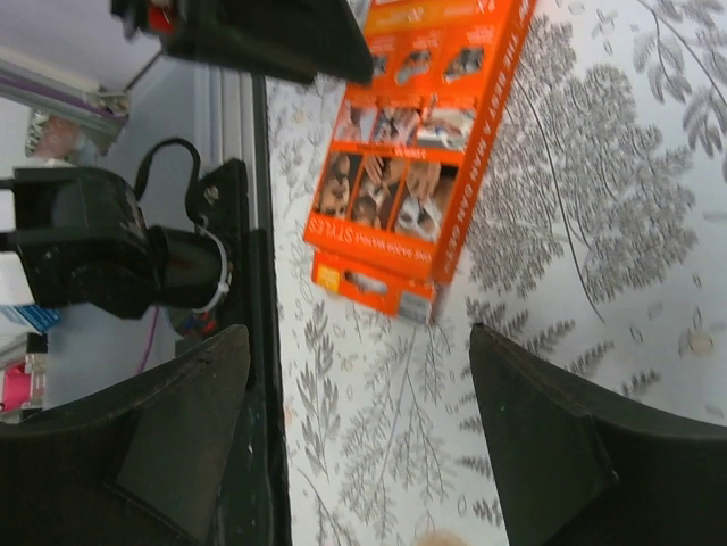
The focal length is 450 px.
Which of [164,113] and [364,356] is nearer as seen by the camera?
[364,356]

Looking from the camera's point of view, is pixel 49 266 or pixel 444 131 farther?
pixel 49 266

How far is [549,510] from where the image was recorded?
8.7 centimetres

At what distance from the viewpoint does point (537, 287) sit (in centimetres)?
21.1

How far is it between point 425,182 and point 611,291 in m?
0.10

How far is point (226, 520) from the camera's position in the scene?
1.107 ft

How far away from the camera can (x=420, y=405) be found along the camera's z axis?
9.55 inches

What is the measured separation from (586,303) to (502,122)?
0.10m

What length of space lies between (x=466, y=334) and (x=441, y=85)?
12.9 cm

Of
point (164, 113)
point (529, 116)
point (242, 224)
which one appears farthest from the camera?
point (164, 113)

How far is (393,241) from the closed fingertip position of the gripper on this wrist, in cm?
9.7

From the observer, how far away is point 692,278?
6.81 inches

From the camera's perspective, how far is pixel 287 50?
0.17m

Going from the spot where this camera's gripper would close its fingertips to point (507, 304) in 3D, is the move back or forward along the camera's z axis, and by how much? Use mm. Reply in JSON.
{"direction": "forward", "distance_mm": 70}

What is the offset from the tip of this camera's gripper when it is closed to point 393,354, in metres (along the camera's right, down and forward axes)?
(0.019, 0.025, 0.109)

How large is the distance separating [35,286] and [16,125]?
0.61m

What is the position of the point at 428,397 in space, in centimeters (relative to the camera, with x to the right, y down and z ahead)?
(3.5, 6.4, 24.0)

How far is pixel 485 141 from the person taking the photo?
228mm

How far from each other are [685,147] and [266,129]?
0.29 metres

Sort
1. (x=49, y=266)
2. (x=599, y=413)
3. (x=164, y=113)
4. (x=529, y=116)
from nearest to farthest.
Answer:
1. (x=599, y=413)
2. (x=529, y=116)
3. (x=49, y=266)
4. (x=164, y=113)

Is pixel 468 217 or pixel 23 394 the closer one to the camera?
pixel 468 217

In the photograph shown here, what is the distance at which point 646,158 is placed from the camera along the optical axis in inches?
7.41

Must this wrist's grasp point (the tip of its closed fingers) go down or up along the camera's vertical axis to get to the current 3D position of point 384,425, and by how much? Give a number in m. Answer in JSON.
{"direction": "down", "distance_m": 0.066}

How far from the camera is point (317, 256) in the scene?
0.29m

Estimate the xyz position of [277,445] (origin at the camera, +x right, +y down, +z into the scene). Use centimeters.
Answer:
(-6.2, 11.9, 31.8)

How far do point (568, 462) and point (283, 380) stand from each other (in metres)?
0.26

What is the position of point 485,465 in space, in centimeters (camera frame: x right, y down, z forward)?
(5.9, 9.1, 21.5)
